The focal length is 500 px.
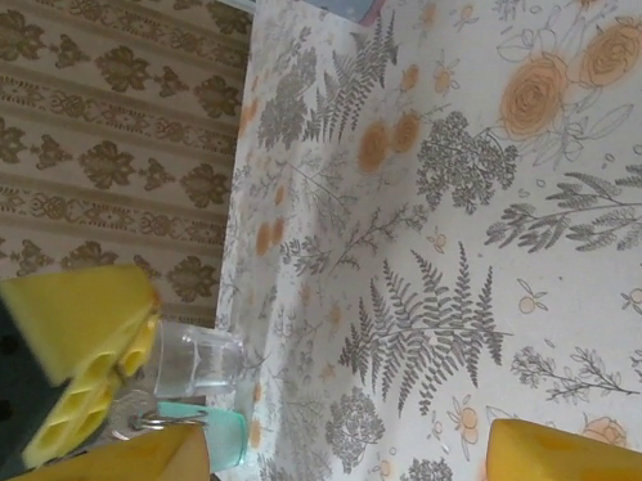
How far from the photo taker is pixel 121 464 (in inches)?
2.96

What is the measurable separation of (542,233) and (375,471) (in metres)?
0.18

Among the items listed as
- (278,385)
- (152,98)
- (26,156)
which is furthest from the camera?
(152,98)

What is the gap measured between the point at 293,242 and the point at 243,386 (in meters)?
0.18

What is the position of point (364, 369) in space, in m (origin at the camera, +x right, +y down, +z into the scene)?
(0.030, 0.088, 0.340)

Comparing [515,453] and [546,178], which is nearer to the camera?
[515,453]

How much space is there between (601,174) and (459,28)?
0.15 m

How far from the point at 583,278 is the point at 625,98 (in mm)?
76

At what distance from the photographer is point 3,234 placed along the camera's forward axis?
64.3cm

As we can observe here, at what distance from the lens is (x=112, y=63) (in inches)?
28.50

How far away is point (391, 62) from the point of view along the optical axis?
37.4 cm

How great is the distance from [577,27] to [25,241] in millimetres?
660

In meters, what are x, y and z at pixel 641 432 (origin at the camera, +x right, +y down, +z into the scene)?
(0.117, 0.070, 0.175)

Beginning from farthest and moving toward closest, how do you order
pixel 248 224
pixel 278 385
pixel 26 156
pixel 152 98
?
1. pixel 152 98
2. pixel 26 156
3. pixel 248 224
4. pixel 278 385

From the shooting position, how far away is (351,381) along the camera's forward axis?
35.3 centimetres

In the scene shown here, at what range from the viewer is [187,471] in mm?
83

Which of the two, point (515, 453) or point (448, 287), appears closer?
point (515, 453)

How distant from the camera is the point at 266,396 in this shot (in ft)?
1.58

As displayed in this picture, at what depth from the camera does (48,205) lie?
0.67 m

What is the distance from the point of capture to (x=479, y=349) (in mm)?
252

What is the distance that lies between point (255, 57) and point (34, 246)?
0.38 meters

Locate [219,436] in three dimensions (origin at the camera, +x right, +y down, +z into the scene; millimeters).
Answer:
(-101, 195, 496)

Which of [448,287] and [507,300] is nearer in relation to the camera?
[507,300]
